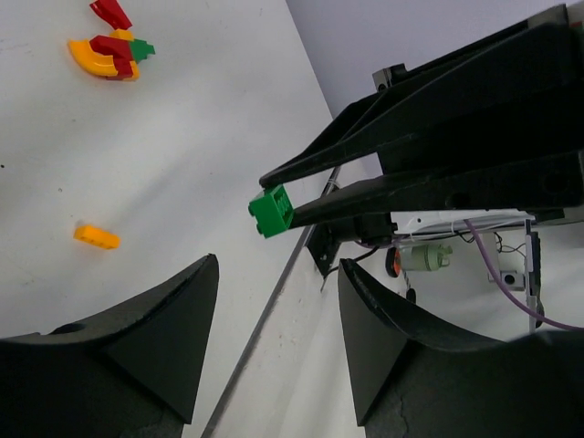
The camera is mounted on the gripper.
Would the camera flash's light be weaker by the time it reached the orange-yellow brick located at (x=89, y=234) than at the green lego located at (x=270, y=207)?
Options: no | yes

yes

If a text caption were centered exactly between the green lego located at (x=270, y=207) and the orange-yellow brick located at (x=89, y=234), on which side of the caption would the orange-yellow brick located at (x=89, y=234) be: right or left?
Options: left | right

left

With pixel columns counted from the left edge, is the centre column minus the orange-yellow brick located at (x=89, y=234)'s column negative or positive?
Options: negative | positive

positive

